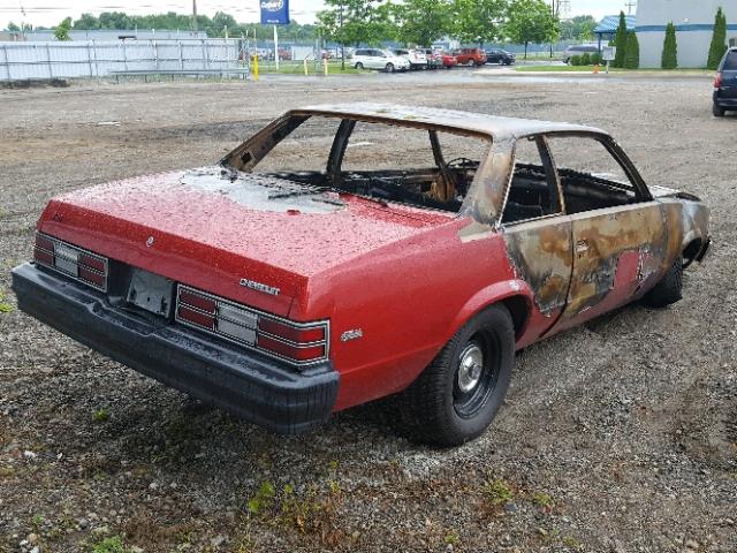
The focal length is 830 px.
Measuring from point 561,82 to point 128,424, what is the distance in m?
33.3

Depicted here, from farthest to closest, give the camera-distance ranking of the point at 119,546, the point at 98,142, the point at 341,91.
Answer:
the point at 341,91 > the point at 98,142 > the point at 119,546

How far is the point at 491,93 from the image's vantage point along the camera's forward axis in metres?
26.7

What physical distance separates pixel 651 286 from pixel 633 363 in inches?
26.2

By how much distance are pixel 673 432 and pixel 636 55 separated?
50190mm

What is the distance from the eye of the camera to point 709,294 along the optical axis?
20.5ft

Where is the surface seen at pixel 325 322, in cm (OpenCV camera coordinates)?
(-16, 17, 300)

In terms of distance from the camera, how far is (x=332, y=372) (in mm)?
3043

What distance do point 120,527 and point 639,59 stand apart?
5567 centimetres

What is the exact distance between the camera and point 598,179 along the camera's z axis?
5418 mm

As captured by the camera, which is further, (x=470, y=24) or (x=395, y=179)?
(x=470, y=24)

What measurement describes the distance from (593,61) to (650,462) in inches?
2093

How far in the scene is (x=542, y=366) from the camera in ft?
15.8

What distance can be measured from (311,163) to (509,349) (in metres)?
8.64

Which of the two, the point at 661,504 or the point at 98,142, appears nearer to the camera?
the point at 661,504

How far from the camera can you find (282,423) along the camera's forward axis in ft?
9.79

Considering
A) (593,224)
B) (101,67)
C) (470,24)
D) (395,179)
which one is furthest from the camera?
(470,24)

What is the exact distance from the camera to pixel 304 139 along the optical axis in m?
14.6

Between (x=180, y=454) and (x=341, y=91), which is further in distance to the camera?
(x=341, y=91)

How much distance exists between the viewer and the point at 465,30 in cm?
7669

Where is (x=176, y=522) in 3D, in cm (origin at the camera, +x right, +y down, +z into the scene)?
(-73, 94, 315)

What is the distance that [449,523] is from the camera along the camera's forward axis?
3230 mm

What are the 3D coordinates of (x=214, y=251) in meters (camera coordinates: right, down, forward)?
(-0.60, -0.10, 3.20)
